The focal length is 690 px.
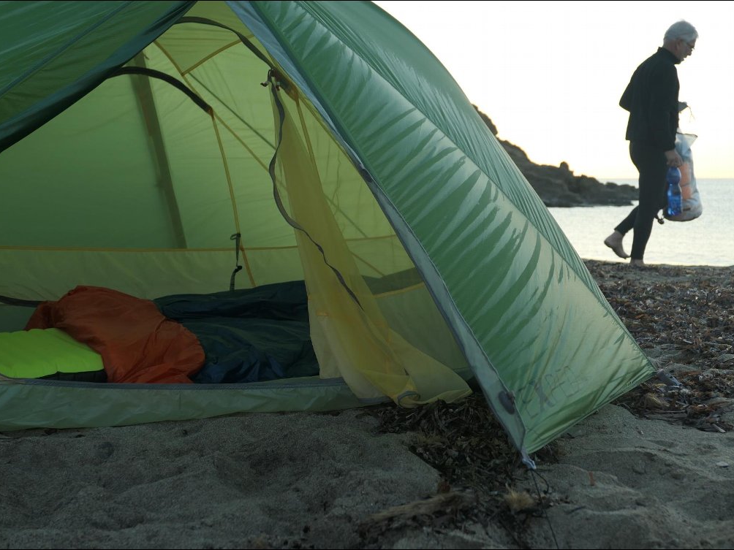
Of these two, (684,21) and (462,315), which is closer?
(462,315)

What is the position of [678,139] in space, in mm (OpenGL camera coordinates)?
(2219, 962, -4922)

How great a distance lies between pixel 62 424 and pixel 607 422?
182 cm

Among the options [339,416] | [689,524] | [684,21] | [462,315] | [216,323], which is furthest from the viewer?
[684,21]

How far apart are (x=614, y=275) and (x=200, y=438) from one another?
387 cm

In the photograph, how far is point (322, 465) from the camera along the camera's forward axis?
2033 millimetres

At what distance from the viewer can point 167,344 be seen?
2.75 metres

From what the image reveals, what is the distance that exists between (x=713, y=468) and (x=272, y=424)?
4.43 feet

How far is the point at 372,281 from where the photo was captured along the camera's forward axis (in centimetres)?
304

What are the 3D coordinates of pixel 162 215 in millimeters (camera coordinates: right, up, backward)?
(-1121, 329, -3825)

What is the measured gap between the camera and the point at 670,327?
3.54 m

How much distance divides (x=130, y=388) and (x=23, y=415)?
0.34 metres

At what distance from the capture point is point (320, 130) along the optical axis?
9.46 feet

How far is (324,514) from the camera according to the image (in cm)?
176

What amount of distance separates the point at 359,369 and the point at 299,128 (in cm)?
106

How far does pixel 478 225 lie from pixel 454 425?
26.2 inches

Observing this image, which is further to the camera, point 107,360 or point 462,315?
point 107,360

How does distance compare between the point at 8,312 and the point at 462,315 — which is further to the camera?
the point at 8,312

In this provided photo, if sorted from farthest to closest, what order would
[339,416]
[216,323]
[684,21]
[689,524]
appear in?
[684,21] → [216,323] → [339,416] → [689,524]

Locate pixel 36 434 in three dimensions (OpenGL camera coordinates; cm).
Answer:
(-108, -52, -229)

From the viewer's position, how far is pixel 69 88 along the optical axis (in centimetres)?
213

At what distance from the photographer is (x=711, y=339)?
10.7 feet

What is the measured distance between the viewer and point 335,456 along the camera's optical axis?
2083 mm
